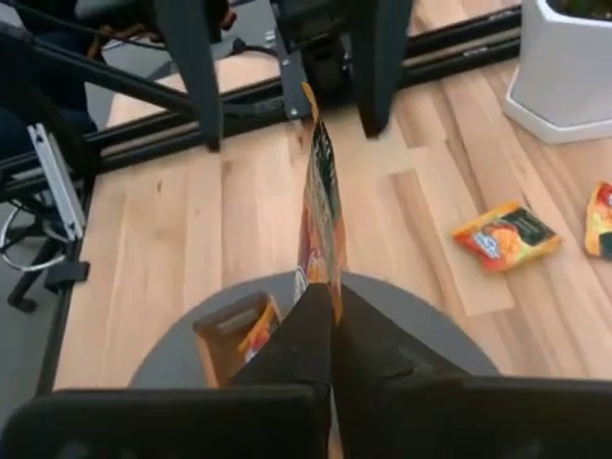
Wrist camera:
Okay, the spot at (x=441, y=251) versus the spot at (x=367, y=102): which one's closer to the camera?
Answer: spot at (x=367, y=102)
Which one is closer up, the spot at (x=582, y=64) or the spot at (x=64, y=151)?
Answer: spot at (x=582, y=64)
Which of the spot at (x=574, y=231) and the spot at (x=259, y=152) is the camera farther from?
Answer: spot at (x=259, y=152)
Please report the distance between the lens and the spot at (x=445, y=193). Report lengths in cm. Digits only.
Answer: 44.2
